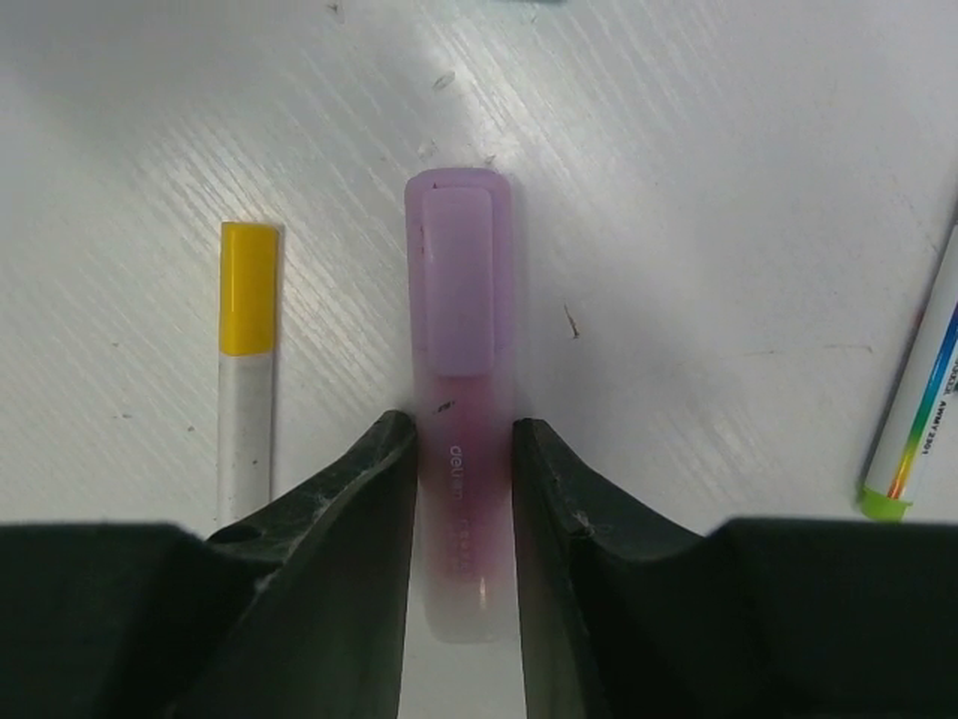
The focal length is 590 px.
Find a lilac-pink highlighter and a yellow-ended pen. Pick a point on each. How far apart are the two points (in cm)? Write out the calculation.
Lilac-pink highlighter: pixel (457, 208), depth ~ 12.4 cm
Yellow-ended pen: pixel (250, 246), depth ~ 13.5 cm
Offset across the image ~ 4.8 cm
Depth offset = 13.5 - 12.4 = 1.1 cm
Straight-line distance = sqrt(offset across the image**2 + depth offset**2) = sqrt(4.8**2 + 1.1**2) = 4.9 cm
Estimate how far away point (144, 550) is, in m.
0.03
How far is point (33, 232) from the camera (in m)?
0.14
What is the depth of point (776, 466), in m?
0.15
